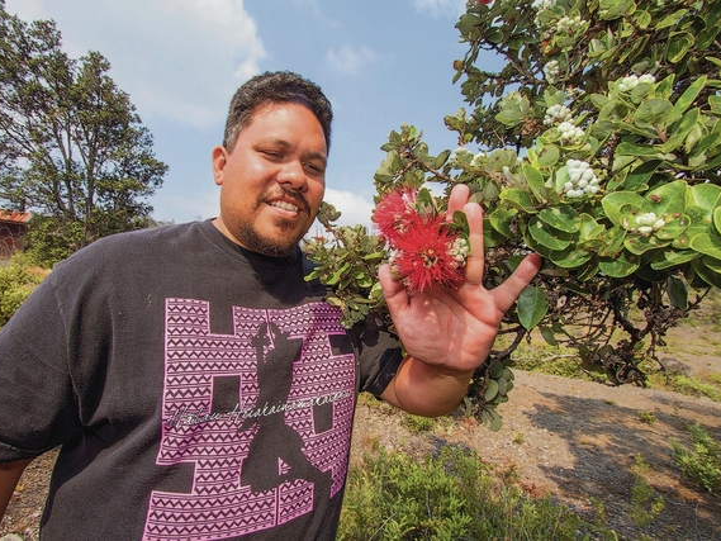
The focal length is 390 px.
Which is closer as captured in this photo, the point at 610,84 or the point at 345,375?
the point at 610,84

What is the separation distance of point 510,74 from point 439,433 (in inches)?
206

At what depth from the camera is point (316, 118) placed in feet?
4.86

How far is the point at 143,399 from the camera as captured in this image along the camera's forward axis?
1087 mm

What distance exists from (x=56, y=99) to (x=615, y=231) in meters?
25.7

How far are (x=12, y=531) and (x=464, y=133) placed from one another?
14.1 feet

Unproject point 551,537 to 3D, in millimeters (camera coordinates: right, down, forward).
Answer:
(1462, 2053, 3015)

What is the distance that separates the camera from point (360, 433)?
207 inches

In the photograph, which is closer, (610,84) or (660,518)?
(610,84)

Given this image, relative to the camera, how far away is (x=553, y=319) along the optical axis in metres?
1.11

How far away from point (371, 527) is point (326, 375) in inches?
86.5

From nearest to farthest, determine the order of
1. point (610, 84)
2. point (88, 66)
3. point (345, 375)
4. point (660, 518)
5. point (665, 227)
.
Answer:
point (665, 227)
point (610, 84)
point (345, 375)
point (660, 518)
point (88, 66)

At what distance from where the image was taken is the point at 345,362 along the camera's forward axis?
1502mm

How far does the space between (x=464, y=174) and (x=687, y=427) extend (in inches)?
347

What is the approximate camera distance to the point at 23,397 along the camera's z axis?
3.26ft

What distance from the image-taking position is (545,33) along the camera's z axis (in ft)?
4.28

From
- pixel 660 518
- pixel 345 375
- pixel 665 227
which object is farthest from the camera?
pixel 660 518

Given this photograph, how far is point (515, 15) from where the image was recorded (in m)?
1.39

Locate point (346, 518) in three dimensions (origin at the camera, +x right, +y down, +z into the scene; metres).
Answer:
(-0.11, 1.94, 3.00)

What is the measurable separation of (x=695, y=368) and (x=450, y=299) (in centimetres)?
1708

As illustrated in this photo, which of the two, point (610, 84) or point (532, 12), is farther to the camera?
point (532, 12)

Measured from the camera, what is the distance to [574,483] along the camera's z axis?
16.0 feet

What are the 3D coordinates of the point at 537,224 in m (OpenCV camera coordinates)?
(0.37, -0.09, 0.81)
